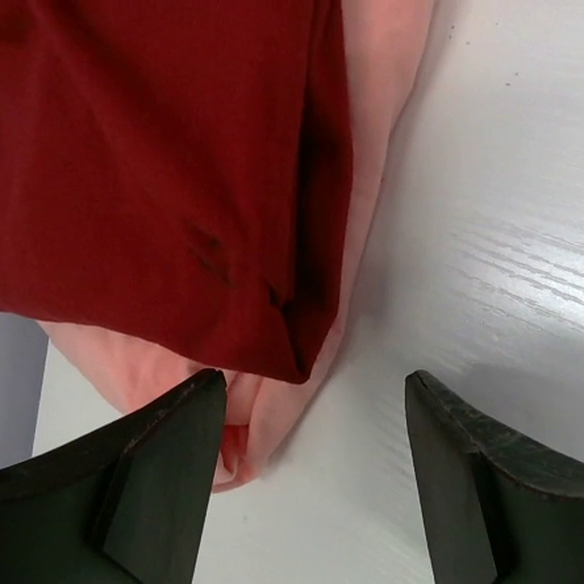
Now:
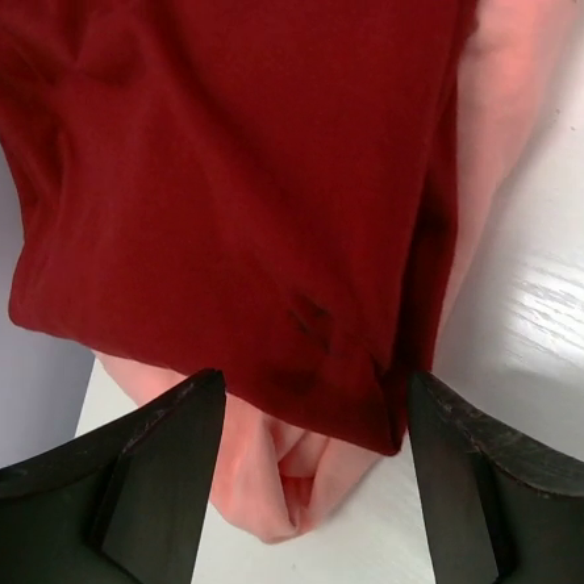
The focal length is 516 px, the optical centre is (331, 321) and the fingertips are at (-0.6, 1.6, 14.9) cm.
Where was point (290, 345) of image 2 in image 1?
[195, 284]
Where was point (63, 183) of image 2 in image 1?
out of view
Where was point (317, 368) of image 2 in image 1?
[222, 304]
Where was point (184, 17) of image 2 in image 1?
out of view
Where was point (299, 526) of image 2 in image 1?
[237, 473]
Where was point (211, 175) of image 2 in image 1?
[101, 118]
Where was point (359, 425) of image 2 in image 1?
[267, 354]
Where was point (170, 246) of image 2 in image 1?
[74, 197]
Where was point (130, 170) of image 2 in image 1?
[32, 125]
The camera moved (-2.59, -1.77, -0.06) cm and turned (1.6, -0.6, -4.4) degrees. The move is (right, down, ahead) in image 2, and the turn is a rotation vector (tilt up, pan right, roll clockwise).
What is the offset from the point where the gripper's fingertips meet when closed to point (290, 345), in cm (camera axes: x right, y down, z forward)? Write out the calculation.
In image 1: (195, 284)
Lens distortion: small
Without the rotation = (195, 284) rotated by (-1.6, 0.6, 4.4) degrees = (204, 288)
Shift in x = 204 - 290 = -86 px
Pixels from centre = 204 - 331 = -127 px
Depth = (focal length * move right - pixels from centre * move ahead) / shift = (516 * (-2.59) - (-127) * (-0.06)) / (-86) = (-1336.44 - 7.62) / (-86) = -1344.06 / (-86) = 15.6 cm
Right of the camera = (x - centre x) * depth / focal length = (290 - 331) * 15.6 / 516 = -1.2 cm
Down from the camera = (y - centre y) * depth / focal length = (345 - 321) * 15.6 / 516 = 0.7 cm
From the fingertips = (right, down, depth) - fingertips = (-1.2, 0.7, 15.6) - (-0.6, 1.6, 14.9) = (-0.6, -0.9, 0.7) cm
Between the fingers? maybe
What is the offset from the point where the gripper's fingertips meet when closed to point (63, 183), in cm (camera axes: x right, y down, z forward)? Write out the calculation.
In image 1: out of view, so can't triangulate
Estimated depth ≈ 23.3 cm
Right of the camera = (x - centre x) * depth / focal length = (63 - 331) * 23.3 / 516 = -12.1 cm
Down from the camera = (y - centre y) * depth / focal length = (183 - 321) * 23.3 / 516 = -6.2 cm
From the fingertips = (right, down, depth) - fingertips = (-12.1, -6.2, 23.3) - (-0.6, 1.6, 14.9) = (-11.5, -7.8, 8.4) cm
Between the fingers? no
